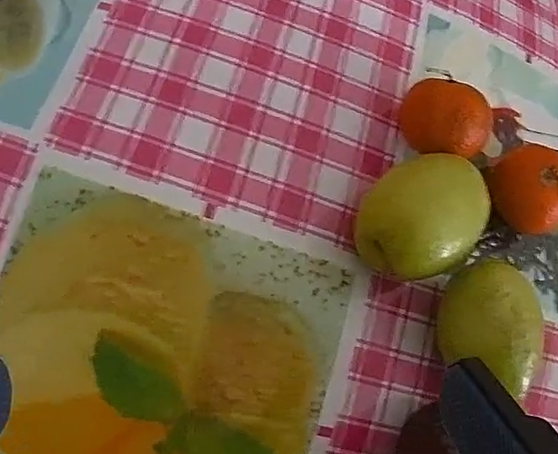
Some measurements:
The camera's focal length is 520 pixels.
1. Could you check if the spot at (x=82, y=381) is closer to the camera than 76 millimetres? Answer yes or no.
no
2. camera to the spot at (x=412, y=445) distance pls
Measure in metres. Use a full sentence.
From the viewpoint of this photo, the spot at (x=412, y=445) is 0.154 metres away.
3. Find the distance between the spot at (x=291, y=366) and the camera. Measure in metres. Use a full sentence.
From where the picture was taken, the spot at (x=291, y=366) is about 0.168 metres away.
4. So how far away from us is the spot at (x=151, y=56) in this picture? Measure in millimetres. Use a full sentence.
In camera coordinates, the spot at (x=151, y=56) has a depth of 180 millimetres.
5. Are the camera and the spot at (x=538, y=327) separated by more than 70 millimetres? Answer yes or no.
yes
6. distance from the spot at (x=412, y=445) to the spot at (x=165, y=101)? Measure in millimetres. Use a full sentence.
Going straight from the spot at (x=412, y=445) to the spot at (x=165, y=101) covers 145 millimetres.
